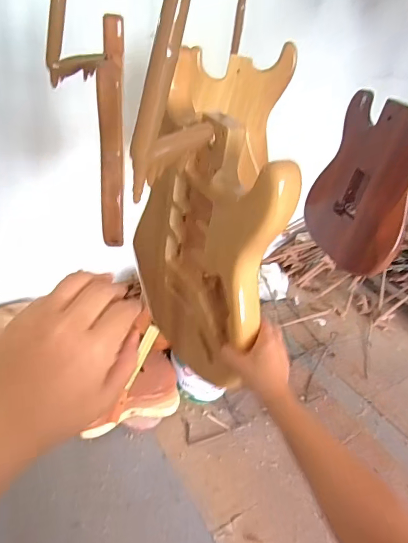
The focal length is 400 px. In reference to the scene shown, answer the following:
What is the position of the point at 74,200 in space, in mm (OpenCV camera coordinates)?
(-491, -270, 1502)

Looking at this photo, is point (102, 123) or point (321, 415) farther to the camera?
point (321, 415)

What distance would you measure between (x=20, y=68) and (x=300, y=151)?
1721 millimetres

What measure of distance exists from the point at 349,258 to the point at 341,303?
54.29 inches

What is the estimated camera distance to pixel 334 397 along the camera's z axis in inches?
67.84

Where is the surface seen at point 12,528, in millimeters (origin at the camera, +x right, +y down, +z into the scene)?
(-566, 759, 1169)

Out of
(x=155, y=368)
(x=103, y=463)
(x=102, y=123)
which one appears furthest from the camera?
(x=155, y=368)

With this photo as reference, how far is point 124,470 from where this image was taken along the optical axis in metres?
1.40

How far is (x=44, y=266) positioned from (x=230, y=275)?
4.189 feet

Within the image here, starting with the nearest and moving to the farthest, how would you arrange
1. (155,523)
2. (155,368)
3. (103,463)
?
(155,523)
(103,463)
(155,368)

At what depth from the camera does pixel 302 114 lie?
92.15 inches

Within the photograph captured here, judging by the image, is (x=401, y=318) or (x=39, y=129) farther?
(x=401, y=318)

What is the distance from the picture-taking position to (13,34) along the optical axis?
1.15 meters

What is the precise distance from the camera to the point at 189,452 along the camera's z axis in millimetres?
1478

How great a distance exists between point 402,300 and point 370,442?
1001 mm

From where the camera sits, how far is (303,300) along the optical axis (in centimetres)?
229.6

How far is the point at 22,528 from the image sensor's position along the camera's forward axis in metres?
1.18

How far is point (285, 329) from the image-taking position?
2071mm

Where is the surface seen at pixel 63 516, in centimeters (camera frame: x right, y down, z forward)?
(-43.6, 76.3, 123.1)

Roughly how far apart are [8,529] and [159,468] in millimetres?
488

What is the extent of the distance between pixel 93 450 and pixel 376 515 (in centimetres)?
126.6

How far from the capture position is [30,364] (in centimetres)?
22.0

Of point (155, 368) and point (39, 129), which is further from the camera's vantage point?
point (155, 368)
